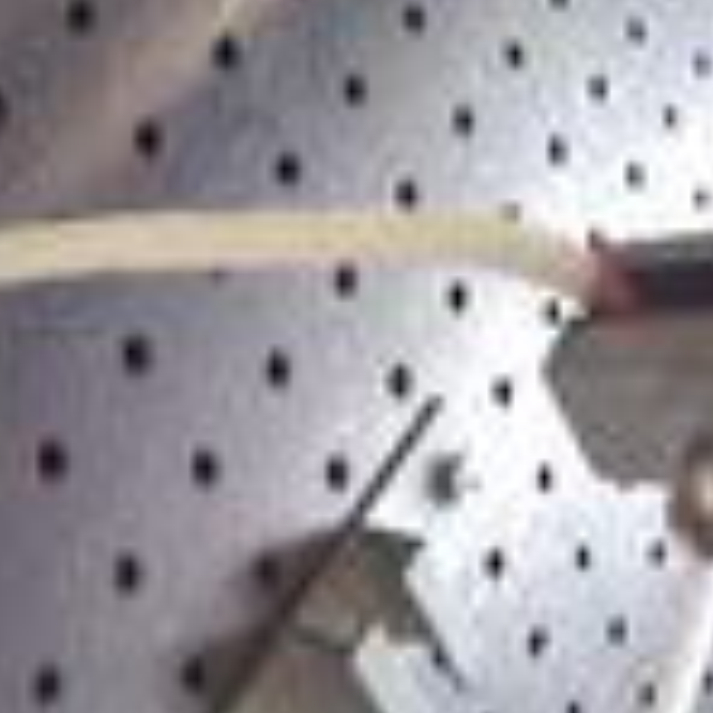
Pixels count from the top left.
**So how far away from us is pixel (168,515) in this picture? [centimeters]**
21.5 cm

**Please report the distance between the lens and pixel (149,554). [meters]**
0.212 m

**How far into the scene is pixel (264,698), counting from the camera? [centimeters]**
22.4 cm

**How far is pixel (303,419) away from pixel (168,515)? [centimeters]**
3.7 cm

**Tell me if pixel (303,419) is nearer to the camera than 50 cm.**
yes

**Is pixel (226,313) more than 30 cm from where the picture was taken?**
no

